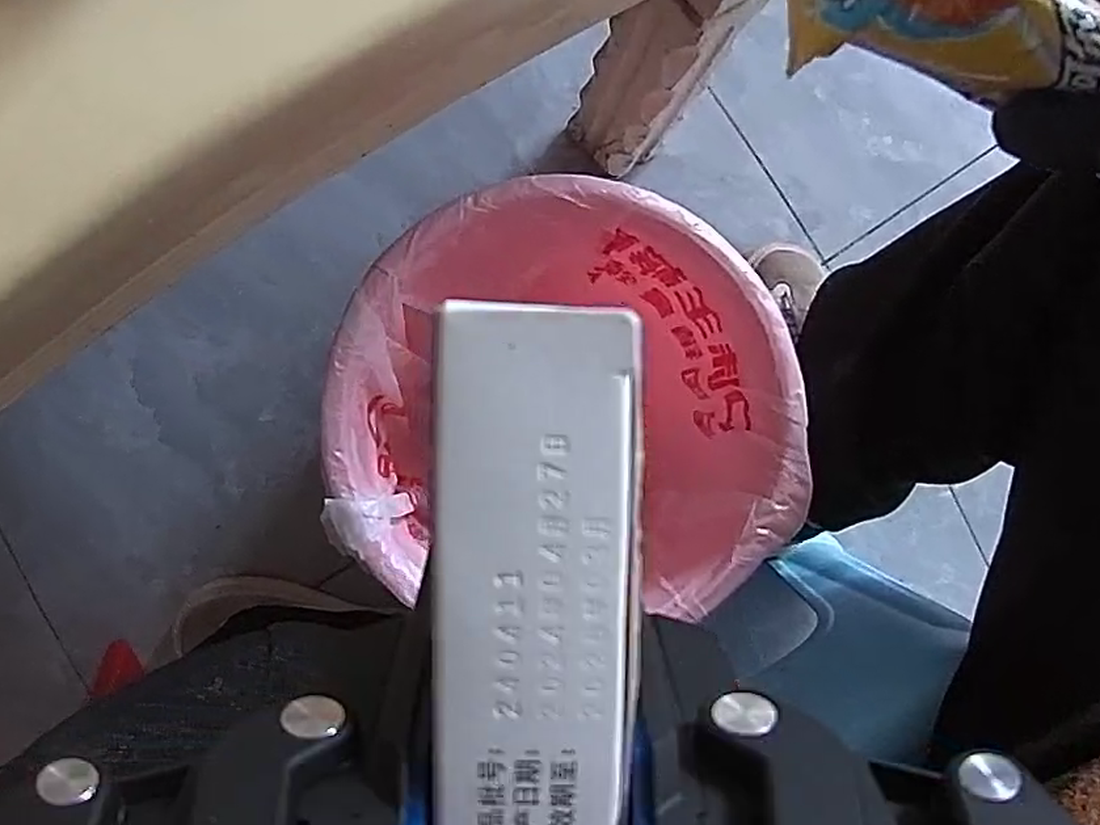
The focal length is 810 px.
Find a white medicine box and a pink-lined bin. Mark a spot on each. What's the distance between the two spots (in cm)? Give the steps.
White medicine box: at (538, 576), depth ≈ 7.3 cm
Pink-lined bin: at (741, 471), depth ≈ 45.9 cm
Difference in the image plane ≈ 12.9 cm
Depth difference = 45.9 − 7.3 = 38.6 cm
Straight-line distance = √(difference in the image plane² + depth difference²) = √(12.9² + 38.6²) = 40.7 cm
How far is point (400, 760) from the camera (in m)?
0.074
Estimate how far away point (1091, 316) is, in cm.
32.5
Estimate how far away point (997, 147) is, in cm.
78.5
